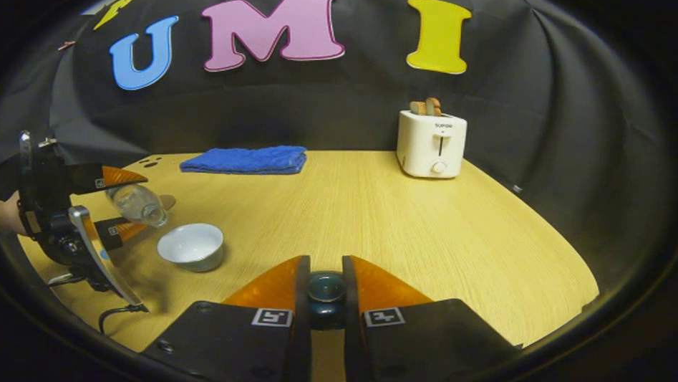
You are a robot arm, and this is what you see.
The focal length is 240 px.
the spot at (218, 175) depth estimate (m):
0.509
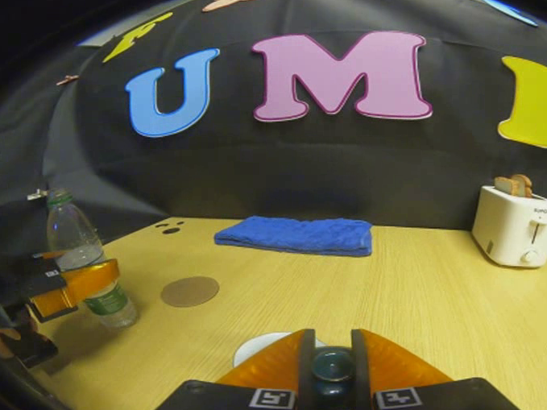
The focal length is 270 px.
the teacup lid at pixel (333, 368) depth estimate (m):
0.091
